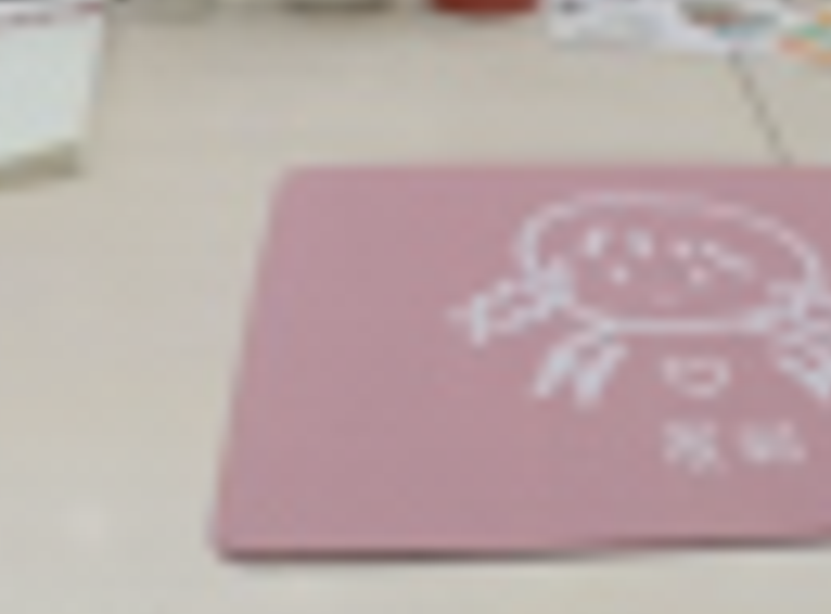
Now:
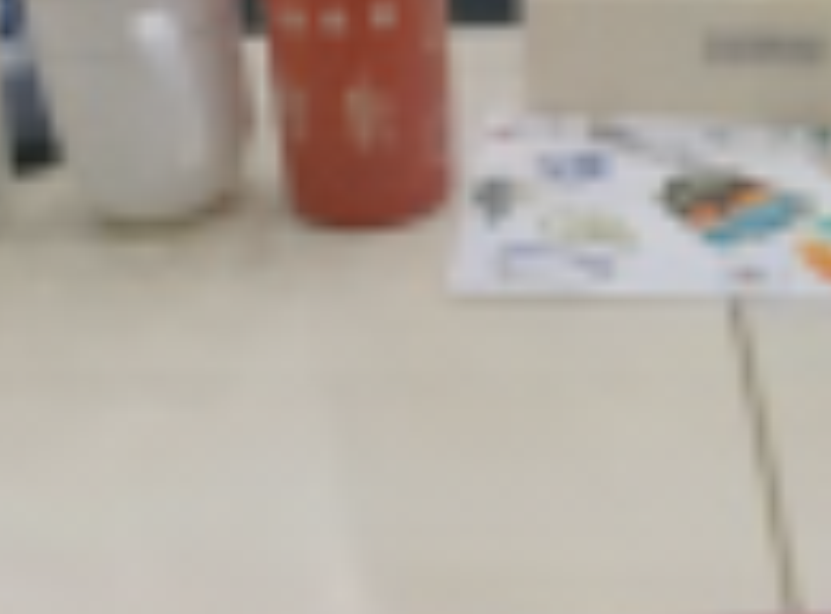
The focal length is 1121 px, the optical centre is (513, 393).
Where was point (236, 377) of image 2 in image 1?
[424, 72]
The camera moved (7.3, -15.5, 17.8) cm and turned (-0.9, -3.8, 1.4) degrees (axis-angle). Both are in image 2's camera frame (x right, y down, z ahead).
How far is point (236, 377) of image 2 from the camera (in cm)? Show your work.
Match in image 1: (424, 72)
Lens distortion: too large to triangulate
Depth by eye ≈ 33.6 cm
